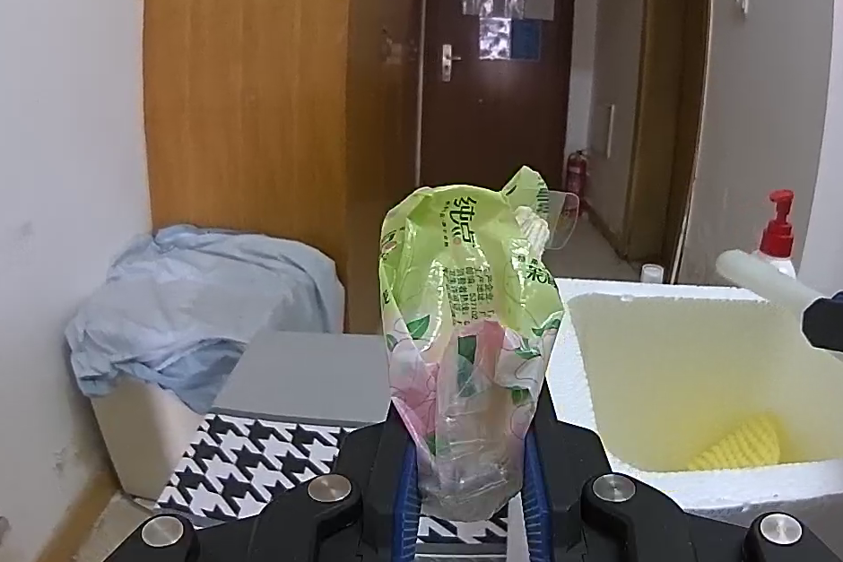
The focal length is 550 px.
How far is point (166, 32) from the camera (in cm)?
125.5
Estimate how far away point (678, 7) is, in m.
2.52
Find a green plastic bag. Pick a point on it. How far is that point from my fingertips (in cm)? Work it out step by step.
Where the fingertips would meet: pixel (468, 382), depth: about 13.1 cm
Green plastic bag: pixel (472, 313), depth: about 10.8 cm
Ahead = object depth - fingertip depth = 10.8 - 13.1 = -2.3 cm
Right of the fingertips: about 0.1 cm
Down from the fingertips: about -2.0 cm
Straight-line distance = sqrt(ahead^2 + right^2 + down^2) = sqrt((-2.3)^2 + 0.1^2 + (-2.0)^2) = 3.0 cm
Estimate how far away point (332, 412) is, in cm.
43.3
